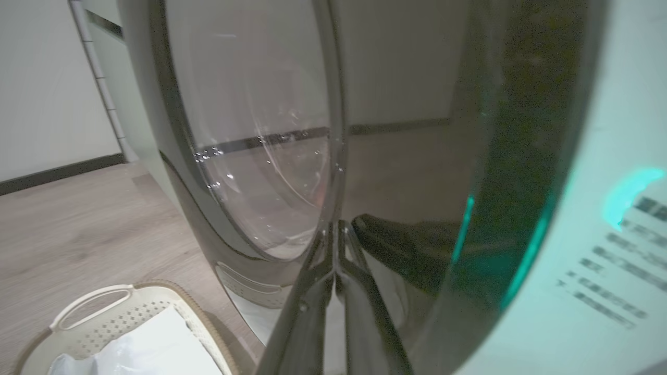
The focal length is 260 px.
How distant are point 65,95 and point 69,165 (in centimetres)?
25.3

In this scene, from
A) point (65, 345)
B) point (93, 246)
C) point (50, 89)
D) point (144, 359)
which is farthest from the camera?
point (50, 89)

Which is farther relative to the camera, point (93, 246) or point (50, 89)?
point (50, 89)

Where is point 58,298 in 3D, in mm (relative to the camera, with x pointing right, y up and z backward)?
(-621, -252, -539)

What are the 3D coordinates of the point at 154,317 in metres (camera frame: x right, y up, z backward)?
(-0.340, -0.248, -0.471)

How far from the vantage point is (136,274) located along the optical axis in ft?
2.025

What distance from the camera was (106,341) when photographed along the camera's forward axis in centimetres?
42.6

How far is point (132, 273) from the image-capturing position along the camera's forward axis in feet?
2.021

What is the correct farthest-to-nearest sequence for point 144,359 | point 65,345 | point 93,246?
point 93,246 > point 144,359 > point 65,345

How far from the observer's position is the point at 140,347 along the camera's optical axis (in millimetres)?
440

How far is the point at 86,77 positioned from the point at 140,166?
0.342 m

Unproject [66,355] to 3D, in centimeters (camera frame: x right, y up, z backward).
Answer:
(-42.1, -26.6, -37.0)

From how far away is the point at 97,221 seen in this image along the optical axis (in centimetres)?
73.9

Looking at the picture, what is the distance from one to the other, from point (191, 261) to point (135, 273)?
128 mm

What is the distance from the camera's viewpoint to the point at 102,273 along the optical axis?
1.990 ft

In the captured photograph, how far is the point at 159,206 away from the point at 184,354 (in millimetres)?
531

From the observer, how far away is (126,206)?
0.801 m

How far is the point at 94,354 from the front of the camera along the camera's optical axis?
41.2cm

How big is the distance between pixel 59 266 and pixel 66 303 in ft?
0.422

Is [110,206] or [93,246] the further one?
[110,206]

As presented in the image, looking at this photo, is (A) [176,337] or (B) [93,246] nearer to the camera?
(A) [176,337]

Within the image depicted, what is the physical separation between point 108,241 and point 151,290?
37.7 centimetres

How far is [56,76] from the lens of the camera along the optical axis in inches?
29.64
